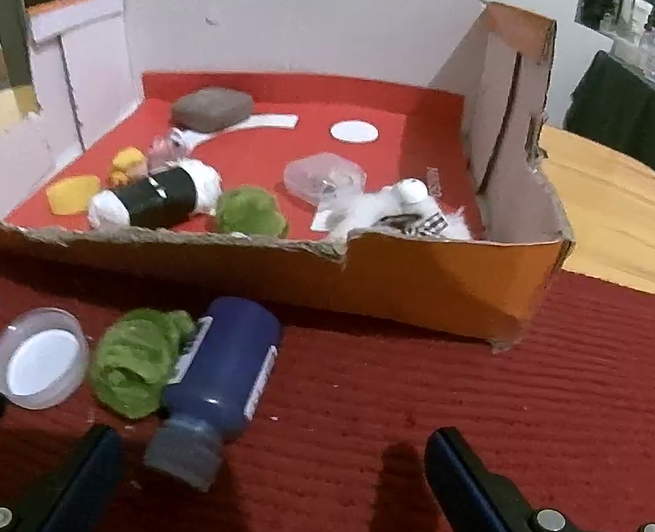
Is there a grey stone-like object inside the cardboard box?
Yes
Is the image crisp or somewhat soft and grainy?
Somewhat soft and grainy
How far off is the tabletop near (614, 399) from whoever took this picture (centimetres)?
13.6
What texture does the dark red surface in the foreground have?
Ribbed, with raised lines
